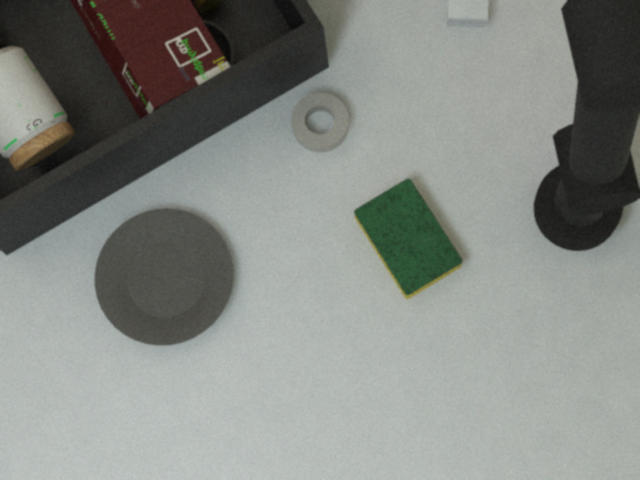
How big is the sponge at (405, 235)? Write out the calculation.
Real size ≈ 10.8 cm
Endpoints: (380, 194), (435, 281)
Size in pixels = √((435 - 380)² + (281 - 194)²) = 103 px
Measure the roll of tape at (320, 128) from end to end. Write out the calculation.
Real size ≈ 6.4 cm
Endpoints: (320, 93), (320, 152)
Size in pixels = 152 - 93 = 59 px
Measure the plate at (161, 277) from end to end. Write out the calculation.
Real size ≈ 14.4 cm
Endpoints: (95, 277), (232, 277)
Size in pixels = 232 - 95 = 137 px
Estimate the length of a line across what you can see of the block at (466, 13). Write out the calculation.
Real size ≈ 4.2 cm
Endpoints: (448, 13), (487, 13)
Size in pixels = 487 - 448 = 39 px
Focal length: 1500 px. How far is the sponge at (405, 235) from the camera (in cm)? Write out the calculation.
Depth = focal length · real size / size in pixels = 1500 · 10.8 / 103 = 157.3 cm
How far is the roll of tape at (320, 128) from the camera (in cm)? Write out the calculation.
Depth = focal length · real size / size in pixels = 1500 · 6.4 / 59 = 162.7 cm
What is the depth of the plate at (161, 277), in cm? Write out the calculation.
Depth = focal length · real size / size in pixels = 1500 · 14.4 / 137 = 157.7 cm
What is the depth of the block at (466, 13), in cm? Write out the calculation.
Depth = focal length · real size / size in pixels = 1500 · 4.2 / 39 = 161.5 cm
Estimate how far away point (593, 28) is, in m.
1.058
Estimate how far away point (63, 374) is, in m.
1.558
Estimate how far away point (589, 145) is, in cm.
125.7
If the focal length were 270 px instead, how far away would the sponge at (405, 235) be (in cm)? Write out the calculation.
Depth = focal length · real size / size in pixels = 270 · 10.8 / 103 = 28.3 cm
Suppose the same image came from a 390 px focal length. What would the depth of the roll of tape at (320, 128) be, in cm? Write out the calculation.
Depth = focal length · real size / size in pixels = 390 · 6.4 / 59 = 42.3 cm
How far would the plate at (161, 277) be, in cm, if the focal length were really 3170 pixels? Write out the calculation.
Depth = focal length · real size / size in pixels = 3170 · 14.4 / 137 = 333.2 cm
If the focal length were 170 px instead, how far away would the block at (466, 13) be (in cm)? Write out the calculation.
Depth = focal length · real size / size in pixels = 170 · 4.2 / 39 = 18.3 cm
